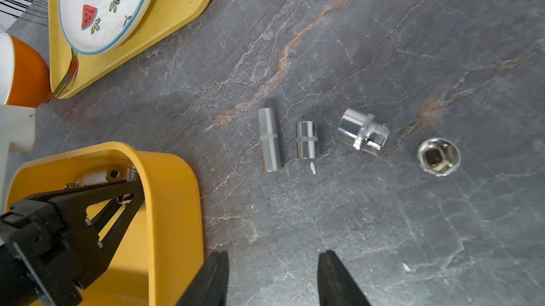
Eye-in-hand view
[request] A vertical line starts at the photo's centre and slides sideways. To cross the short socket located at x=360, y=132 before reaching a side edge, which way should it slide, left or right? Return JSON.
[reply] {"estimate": "right"}
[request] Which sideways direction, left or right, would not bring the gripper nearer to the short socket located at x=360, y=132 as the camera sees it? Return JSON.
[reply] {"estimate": "left"}
